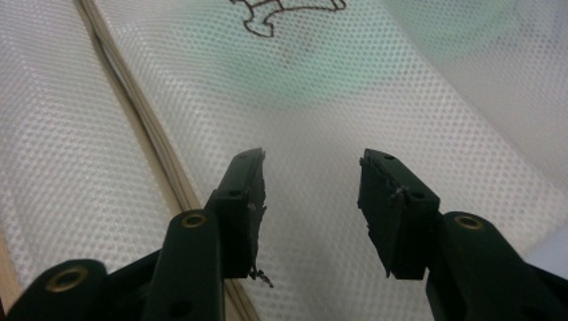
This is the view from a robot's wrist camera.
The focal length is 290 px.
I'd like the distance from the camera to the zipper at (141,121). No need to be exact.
7 in
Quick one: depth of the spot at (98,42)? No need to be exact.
8 in
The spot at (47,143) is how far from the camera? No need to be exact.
6 in
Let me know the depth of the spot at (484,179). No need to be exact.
7 in
